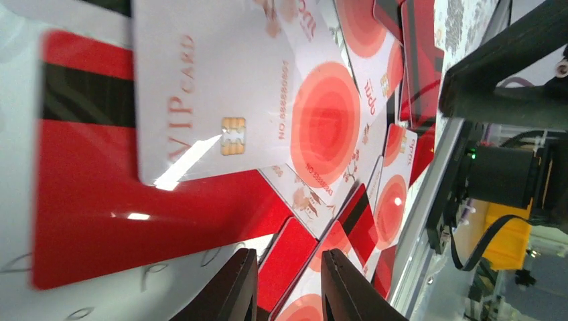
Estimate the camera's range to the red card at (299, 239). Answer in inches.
The camera is 5.0 in from the red card at (299, 239).

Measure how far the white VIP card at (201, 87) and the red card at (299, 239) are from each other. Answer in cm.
~7.8 cm

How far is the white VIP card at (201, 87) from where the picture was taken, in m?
Looks like 0.080 m.

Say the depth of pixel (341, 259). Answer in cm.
Its depth is about 8.2 cm.

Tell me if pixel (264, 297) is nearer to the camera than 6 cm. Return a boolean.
false

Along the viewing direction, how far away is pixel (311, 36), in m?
Close to 0.112 m.

